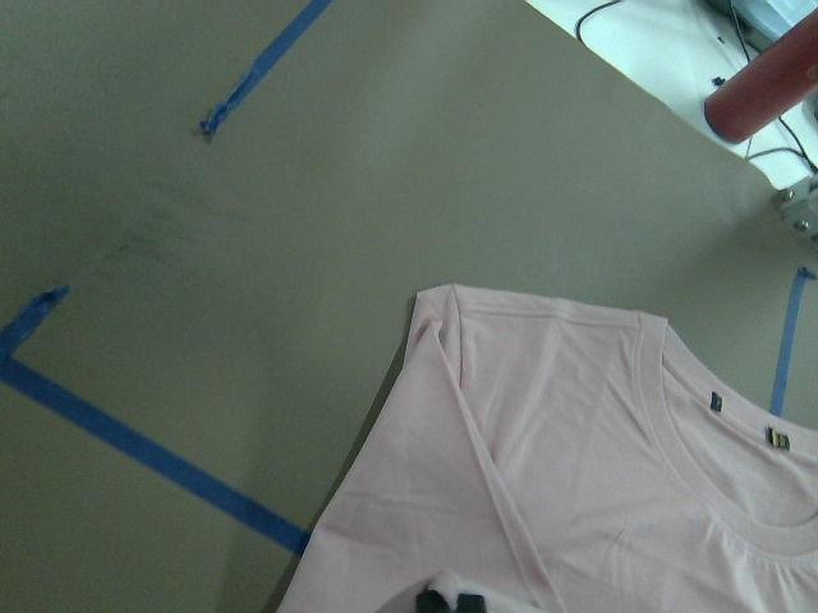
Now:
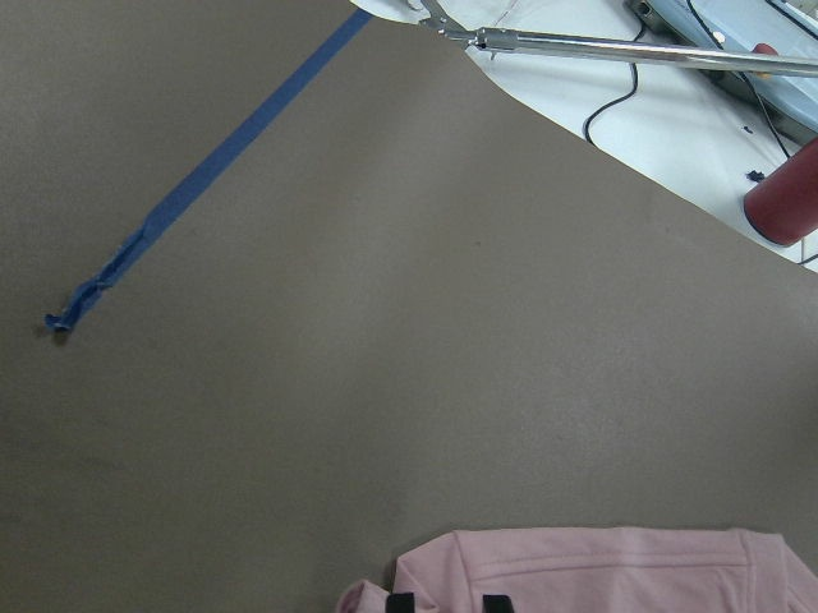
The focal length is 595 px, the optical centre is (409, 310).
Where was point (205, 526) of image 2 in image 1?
[302, 259]
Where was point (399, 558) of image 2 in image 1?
[418, 292]
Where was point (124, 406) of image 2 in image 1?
[250, 184]
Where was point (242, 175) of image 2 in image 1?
[315, 39]
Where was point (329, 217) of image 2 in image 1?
[376, 75]
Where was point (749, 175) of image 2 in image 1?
[714, 80]
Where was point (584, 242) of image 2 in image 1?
[559, 112]
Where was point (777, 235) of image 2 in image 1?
[728, 133]
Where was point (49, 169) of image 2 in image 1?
[186, 22]
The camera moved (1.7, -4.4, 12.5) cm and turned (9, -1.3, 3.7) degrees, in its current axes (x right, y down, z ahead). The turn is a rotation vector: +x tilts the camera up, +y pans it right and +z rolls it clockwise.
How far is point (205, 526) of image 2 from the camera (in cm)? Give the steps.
In image 1: (302, 259)
Lens distortion: small
With the camera's turn undone = (302, 259) rotated by (-9, 1.3, -3.7) degrees = (316, 359)
Shift in y = 359 - 526 = -167 px
Pixels from centre = 359 - 310 = 49 px
Depth = (focal length * move down - pixels from centre * move ahead) / shift = (595 * (-4.4) - 49 * 12.5) / (-167) = (-2618 - 612.5) / (-167) = -3230.5 / (-167) = 19.3 cm
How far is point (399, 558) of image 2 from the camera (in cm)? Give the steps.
In image 1: (418, 292)
Lens distortion: small
With the camera's turn undone = (418, 292) rotated by (-9, 1.3, -3.7) degrees = (433, 385)
Shift in y = 385 - 558 = -173 px
Pixels from centre = 385 - 310 = 75 px
Depth = (focal length * move down - pixels from centre * move ahead) / shift = (595 * (-4.4) - 75 * 12.5) / (-173) = (-2618 - 937.5) / (-173) = -3555.5 / (-173) = 20.6 cm
